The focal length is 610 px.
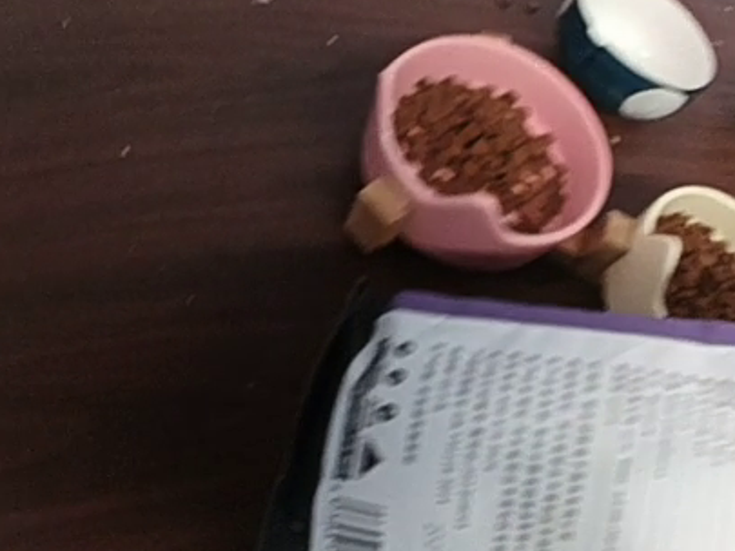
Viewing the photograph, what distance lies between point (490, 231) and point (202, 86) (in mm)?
185

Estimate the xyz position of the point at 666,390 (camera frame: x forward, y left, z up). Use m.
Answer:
(0.164, -0.089, -0.034)

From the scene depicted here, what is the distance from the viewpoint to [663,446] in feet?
0.515

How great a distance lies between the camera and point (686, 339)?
170 millimetres

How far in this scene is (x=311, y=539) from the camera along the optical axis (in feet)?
0.607

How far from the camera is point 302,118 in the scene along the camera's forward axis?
0.334 meters

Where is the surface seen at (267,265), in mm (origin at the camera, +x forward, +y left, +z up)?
(295, 49, 5)

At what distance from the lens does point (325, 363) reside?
0.209 m

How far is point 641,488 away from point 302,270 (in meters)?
0.192

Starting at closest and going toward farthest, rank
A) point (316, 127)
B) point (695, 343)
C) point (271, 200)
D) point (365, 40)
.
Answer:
point (695, 343), point (271, 200), point (316, 127), point (365, 40)

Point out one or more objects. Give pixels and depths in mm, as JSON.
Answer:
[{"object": "cream bowl", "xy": [715, 261], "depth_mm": 305}, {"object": "brown table", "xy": [78, 234], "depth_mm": 279}, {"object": "pink bowl", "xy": [489, 153], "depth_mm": 313}]

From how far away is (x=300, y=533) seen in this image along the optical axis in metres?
0.186

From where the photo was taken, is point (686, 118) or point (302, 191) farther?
point (686, 118)

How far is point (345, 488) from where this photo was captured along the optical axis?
7.29 inches

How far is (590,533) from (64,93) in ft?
1.082

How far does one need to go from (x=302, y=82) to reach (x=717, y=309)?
26.8cm

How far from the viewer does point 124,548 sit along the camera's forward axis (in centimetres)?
22.9
